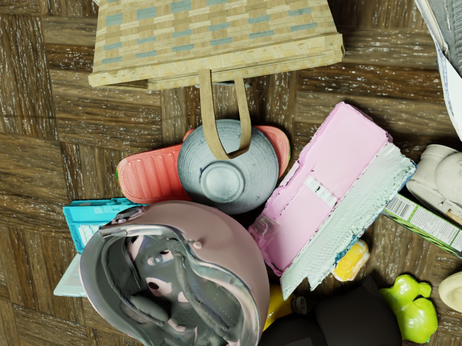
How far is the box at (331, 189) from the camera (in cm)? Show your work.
Opposite edges: (386, 131), (272, 270)
True size across the view: about 21.9 cm
Size in the image = sqrt((386 - 272)^2 + (270 - 131)^2) = 180 px
Focal length: about 440 px
Distance = focal length * true size / size in the image = 440 * 21.9 / 180 = 53.5 cm
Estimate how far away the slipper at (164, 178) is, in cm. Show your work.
Opposite edges: (119, 186), (290, 148)
True size across the view: about 24.8 cm
Size in the image = sqrt((290 - 119)^2 + (186 - 148)^2) = 175 px
Distance = focal length * true size / size in the image = 440 * 24.8 / 175 = 62.4 cm
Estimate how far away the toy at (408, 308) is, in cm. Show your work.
Opposite edges: (398, 276), (428, 341)
True size across the view: about 9.9 cm
Size in the image = sqrt((428 - 398)^2 + (341 - 276)^2) = 72 px
Distance = focal length * true size / size in the image = 440 * 9.9 / 72 = 60.5 cm
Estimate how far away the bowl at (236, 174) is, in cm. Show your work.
Opposite edges: (176, 165), (279, 165)
True size across the view: about 13.1 cm
Size in the image = 279 - 176 = 103 px
Distance = focal length * true size / size in the image = 440 * 13.1 / 103 = 56.0 cm
